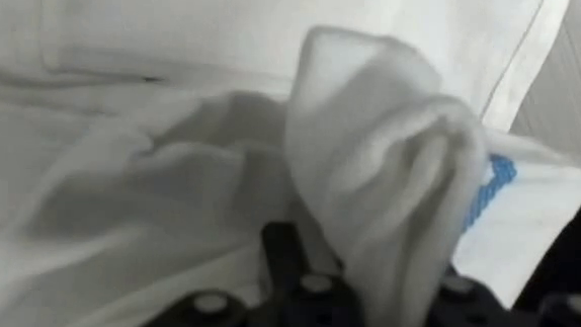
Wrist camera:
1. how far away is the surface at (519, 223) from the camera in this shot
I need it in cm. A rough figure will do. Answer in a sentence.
From the lens, the surface at (519, 223) is about 20 cm away.
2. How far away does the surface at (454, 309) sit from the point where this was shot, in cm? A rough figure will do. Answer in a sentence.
In camera coordinates, the surface at (454, 309) has a depth of 13 cm.
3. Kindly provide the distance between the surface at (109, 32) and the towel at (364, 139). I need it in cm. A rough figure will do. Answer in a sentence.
From the surface at (109, 32) to the towel at (364, 139) it is 19 cm.
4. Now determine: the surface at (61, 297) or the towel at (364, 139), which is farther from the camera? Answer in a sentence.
Between the surface at (61, 297) and the towel at (364, 139), the greater distance from the camera belongs to the surface at (61, 297).
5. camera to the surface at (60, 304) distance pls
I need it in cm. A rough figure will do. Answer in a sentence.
Relative to the camera, the surface at (60, 304) sits at a depth of 17 cm.
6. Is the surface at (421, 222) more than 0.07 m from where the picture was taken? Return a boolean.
true
